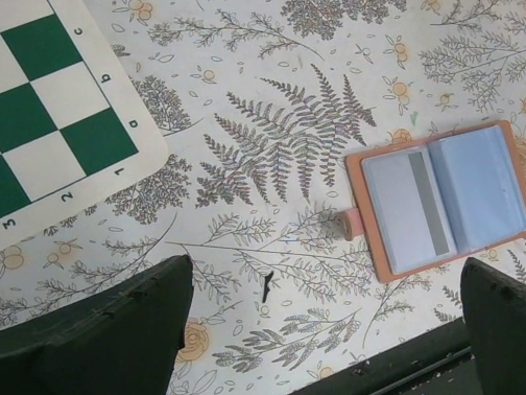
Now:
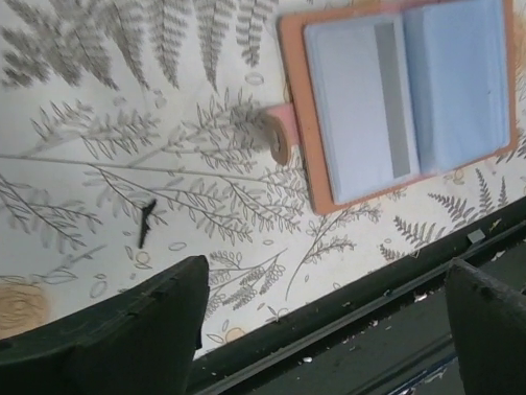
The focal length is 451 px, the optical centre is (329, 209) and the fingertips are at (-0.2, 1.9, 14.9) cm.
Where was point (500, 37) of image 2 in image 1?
[504, 152]
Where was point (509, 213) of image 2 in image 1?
out of view
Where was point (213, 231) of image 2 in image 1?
[309, 293]
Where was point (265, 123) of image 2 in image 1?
[340, 220]
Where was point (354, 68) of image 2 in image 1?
[397, 182]
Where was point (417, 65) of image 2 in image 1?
[442, 176]
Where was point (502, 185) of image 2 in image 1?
out of view
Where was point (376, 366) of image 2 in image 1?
out of view
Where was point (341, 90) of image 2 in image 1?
[389, 196]
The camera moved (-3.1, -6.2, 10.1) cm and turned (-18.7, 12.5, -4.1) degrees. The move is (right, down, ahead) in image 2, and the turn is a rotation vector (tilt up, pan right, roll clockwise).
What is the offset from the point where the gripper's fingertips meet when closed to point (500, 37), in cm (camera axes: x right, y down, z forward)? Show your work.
In image 1: (504, 152)
Lens distortion: small
Without the rotation = (504, 152) rotated by (18.7, -12.5, 4.1) degrees = (417, 9)
Parallax in x = 417 - 500 = -83 px
Pixels from centre = 417 - 329 = 88 px
Depth = (focal length * move right - pixels from centre * move ahead) / parallax = (451 * (-3.1) - 88 * 10.1) / (-83) = (-1398.1 - 888.8) / (-83) = -2286.9 / (-83) = 27.6 cm
Right of the camera: about 10.5 cm
Down from the camera: about -10.7 cm
Offset = (right, down, depth) - fingertips = (10.5, -10.7, 27.6) - (-0.2, 1.9, 14.9) = (10.7, -12.6, 12.7) cm
If I closed now, would that point be between the fingertips? no
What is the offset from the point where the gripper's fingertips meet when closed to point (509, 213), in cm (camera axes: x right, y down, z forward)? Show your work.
In image 1: out of view, so can't triangulate
Estimated depth: about 33.8 cm
Right of the camera = (x - centre x) * depth / focal length = (509 - 329) * 33.8 / 451 = 13.5 cm
Down from the camera = (y - centre y) * depth / focal length = (213 - 209) * 33.8 / 451 = 0.3 cm
Offset = (right, down, depth) - fingertips = (13.5, 0.3, 33.8) - (-0.2, 1.9, 14.9) = (13.7, -1.6, 18.9) cm
If I closed now, would that point be between the fingertips? no
